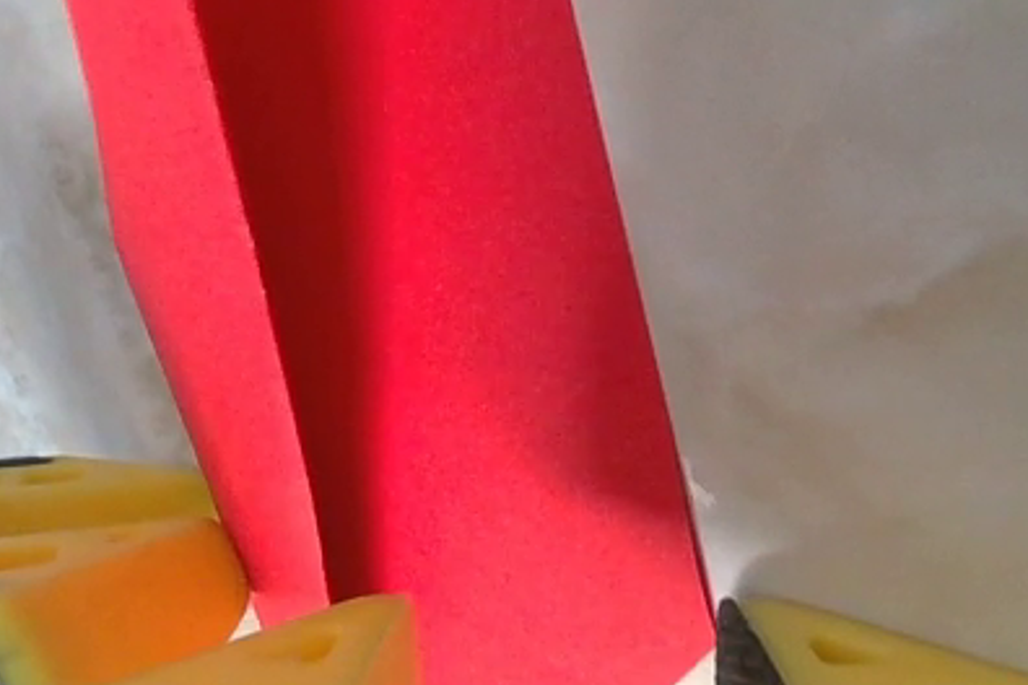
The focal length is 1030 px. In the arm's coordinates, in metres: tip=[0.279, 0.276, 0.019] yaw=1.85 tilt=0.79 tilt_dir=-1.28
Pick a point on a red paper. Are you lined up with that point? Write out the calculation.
Red paper: pixel (382, 50)
Going straight down, the gripper lands at: (638, 595)
Gap right in the picture ≈ -0.027 m
Gap up in the picture ≈ 0.050 m
Picture right, in the arm's axes = (cos(yaw), sin(yaw)) = (cos(1.85), sin(1.85)) = (-0.276, 0.961)
Picture up, in the arm's axes = (-sin(yaw), cos(yaw)) = (-0.961, -0.276)
Move = gap right * picture right + gap up * picture up = -0.027 * (-0.276, 0.961) + 0.050 * (-0.961, -0.276) = (-0.041, -0.040) m
Target = tip + move = (0.279, 0.276) + (-0.041, -0.040) = (0.238, 0.236) m
Distance to move = sqrt((-0.041)^2 + (-0.040)^2) = 0.057 m
Lined up (within 0.02 m)? 0.057 >= 0.02, so no
